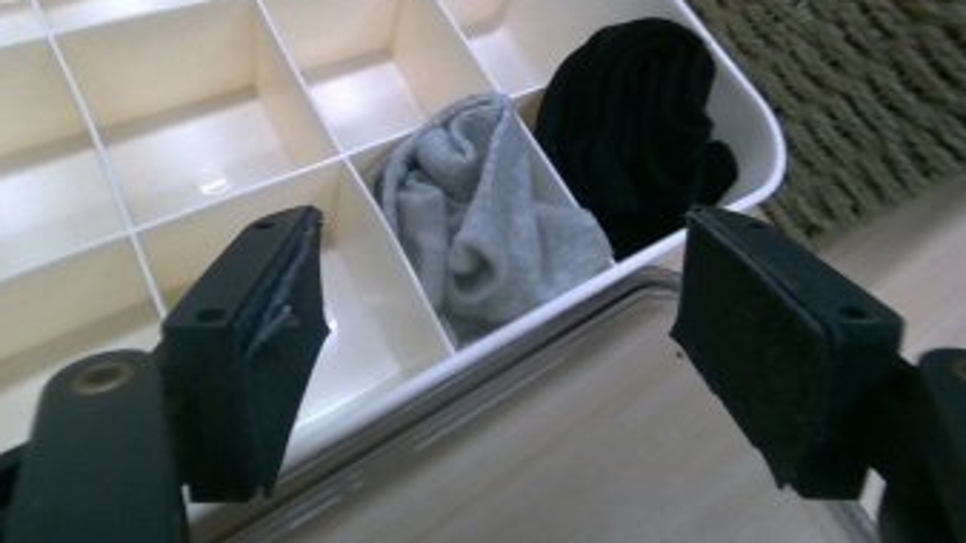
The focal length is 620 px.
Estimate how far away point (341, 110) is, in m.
0.235
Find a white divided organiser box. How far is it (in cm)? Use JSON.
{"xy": [10, 135], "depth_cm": 18.9}
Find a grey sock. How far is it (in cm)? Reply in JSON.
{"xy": [487, 215], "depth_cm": 15.4}
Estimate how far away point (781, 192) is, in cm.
26.4
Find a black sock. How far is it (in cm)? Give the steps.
Position in the image: (630, 124)
Edge pixels: (564, 179), (714, 79)
Span in pixels = sqrt((714 - 564)^2 + (179 - 79)^2) = 180 px
True span: about 5.5 cm
Distance from the camera = focal length * true span / span in pixels = 620 * 5.5 / 180 = 18.9 cm
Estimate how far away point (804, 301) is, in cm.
7.1
